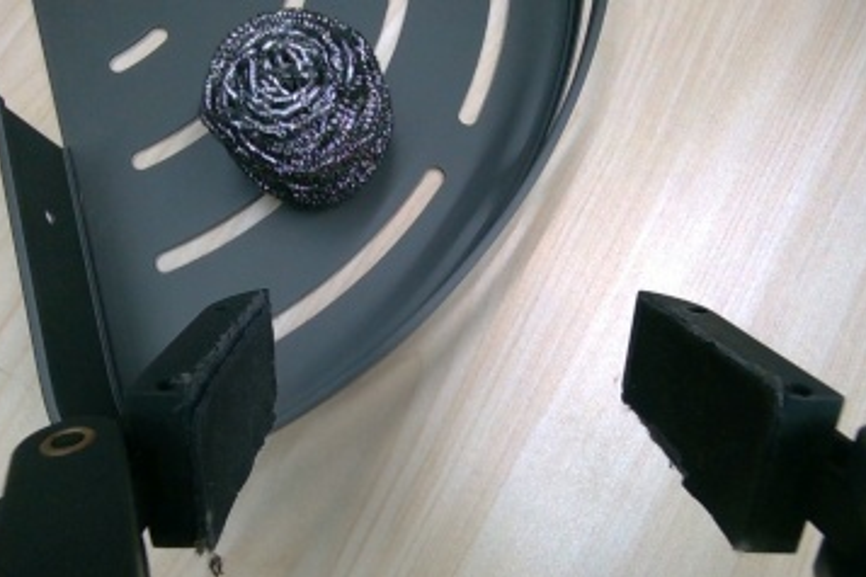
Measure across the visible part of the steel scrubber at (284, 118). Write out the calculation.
True size ≈ 5.6 cm
Edge pixels: (236, 159), (372, 46)
Apparent size = √((372 - 236)² + (159 - 46)²) = 177 px
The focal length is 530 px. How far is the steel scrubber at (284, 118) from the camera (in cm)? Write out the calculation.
Distance from the camera = focal length × true size / apparent size = 530 × 5.6 / 177 = 16.8 cm
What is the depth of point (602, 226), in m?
0.198
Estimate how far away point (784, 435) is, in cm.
6.7
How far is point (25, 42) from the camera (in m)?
0.203
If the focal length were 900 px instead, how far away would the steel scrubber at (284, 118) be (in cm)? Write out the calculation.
Distance from the camera = focal length × true size / apparent size = 900 × 5.6 / 177 = 28.5 cm
